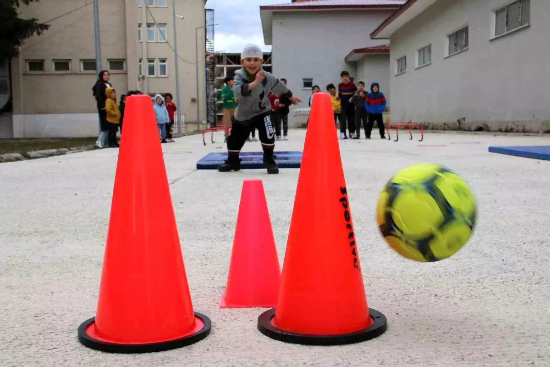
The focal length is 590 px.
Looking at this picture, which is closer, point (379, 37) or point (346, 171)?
point (346, 171)

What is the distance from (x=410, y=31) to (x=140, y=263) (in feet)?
95.0

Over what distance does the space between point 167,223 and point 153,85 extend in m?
46.3

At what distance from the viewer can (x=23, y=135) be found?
38750 millimetres

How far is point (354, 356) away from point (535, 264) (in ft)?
5.13

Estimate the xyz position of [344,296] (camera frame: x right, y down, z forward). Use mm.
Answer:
(252, 409, 2125)

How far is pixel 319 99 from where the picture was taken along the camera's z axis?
235 centimetres

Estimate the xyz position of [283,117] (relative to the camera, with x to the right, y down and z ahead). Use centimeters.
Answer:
(25, -205, 1831)

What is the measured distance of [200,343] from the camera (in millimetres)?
2070

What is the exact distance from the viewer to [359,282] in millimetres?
2191

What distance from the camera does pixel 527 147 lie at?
9.69 m

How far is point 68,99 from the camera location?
39656mm

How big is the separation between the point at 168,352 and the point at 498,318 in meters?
1.27

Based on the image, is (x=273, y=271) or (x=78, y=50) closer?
(x=273, y=271)

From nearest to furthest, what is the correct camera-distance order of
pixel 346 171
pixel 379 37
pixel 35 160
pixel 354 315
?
pixel 354 315
pixel 346 171
pixel 35 160
pixel 379 37

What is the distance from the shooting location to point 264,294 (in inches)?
101

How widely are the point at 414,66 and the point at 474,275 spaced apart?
27069 millimetres

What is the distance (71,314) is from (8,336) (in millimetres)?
285

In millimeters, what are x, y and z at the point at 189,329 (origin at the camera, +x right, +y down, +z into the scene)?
(-311, 534, 2146)

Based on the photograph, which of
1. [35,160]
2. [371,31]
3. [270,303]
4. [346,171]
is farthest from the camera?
[371,31]

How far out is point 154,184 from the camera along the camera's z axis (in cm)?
221

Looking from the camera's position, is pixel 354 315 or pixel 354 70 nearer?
pixel 354 315

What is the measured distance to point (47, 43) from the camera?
128 feet
